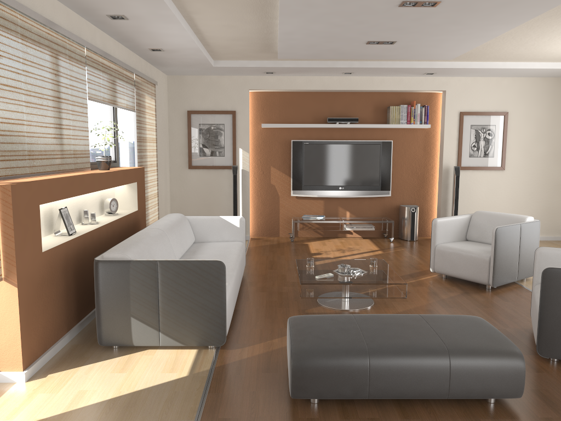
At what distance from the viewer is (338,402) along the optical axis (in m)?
2.74

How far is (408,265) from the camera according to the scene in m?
6.00

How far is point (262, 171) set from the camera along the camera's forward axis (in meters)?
7.76

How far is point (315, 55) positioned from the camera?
571 centimetres

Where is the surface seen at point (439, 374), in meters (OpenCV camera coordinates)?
(0.86, 0.88, 2.61)

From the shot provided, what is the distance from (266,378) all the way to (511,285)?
10.8ft

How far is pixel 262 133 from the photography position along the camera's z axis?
25.2ft

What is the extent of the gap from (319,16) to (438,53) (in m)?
2.14

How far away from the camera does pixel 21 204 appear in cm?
294

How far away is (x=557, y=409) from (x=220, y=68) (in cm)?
553

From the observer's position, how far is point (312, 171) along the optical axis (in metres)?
7.68

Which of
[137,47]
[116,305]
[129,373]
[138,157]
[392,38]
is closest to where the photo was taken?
[129,373]

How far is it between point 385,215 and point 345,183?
850 millimetres

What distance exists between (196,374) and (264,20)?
316 centimetres

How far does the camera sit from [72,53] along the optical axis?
3.86 m

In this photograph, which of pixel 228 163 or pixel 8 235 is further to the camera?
pixel 228 163

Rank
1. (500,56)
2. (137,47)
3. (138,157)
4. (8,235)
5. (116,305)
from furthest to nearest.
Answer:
(500,56) → (138,157) → (137,47) → (116,305) → (8,235)

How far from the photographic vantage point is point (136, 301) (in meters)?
3.33

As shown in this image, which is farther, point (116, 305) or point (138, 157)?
point (138, 157)

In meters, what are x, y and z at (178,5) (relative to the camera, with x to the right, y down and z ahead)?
(-0.85, -1.70, 4.02)

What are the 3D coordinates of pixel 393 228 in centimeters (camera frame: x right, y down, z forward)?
(174, 28, 746)

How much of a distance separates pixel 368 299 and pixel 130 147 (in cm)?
368

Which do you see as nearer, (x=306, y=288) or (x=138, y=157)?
(x=306, y=288)
